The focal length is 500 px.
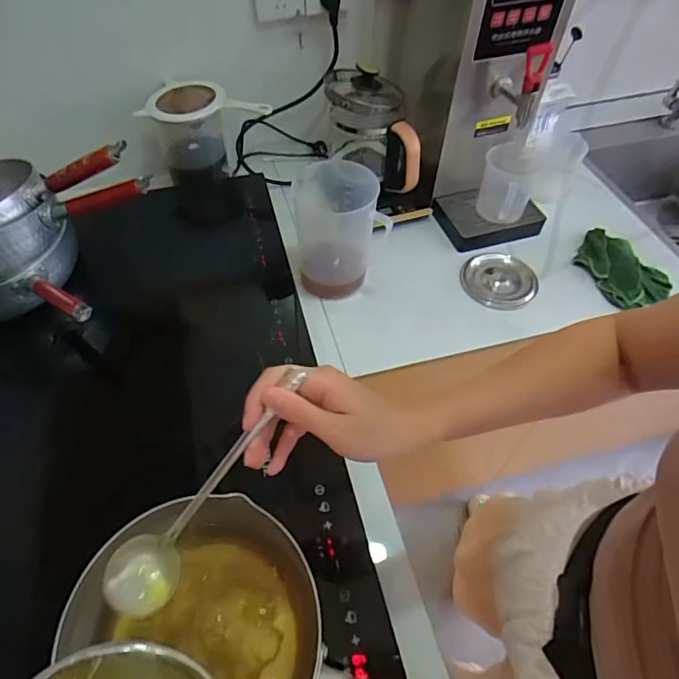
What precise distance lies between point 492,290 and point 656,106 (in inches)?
33.82

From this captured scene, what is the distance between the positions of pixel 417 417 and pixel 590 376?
160mm

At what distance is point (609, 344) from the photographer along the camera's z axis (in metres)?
0.425

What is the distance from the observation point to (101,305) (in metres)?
0.844

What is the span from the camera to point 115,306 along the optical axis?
86.1 centimetres

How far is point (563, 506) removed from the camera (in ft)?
1.741

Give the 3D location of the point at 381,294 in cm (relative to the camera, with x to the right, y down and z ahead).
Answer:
(7.4, -8.5, 89.9)

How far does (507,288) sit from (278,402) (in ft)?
2.207

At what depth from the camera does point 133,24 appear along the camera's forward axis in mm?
982

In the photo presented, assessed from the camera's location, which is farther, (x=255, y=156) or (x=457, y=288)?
(x=255, y=156)

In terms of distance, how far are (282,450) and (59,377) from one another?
0.598 meters

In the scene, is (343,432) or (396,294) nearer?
(343,432)

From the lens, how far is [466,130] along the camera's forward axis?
91.0 cm

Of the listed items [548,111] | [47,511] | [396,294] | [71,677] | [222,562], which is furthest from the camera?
[548,111]

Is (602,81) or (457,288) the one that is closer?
(457,288)

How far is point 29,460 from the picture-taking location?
2.468 feet

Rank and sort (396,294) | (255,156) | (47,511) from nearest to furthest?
(47,511), (396,294), (255,156)

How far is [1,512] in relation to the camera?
0.707 m

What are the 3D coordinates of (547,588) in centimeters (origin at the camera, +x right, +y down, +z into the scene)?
(18.1, 21.6, 45.6)

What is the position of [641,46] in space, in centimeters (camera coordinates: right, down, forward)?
(70.4, -68.8, 115.6)

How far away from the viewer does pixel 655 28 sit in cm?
112.4

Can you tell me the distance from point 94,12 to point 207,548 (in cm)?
104.5

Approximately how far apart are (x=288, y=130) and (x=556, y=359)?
2.870ft
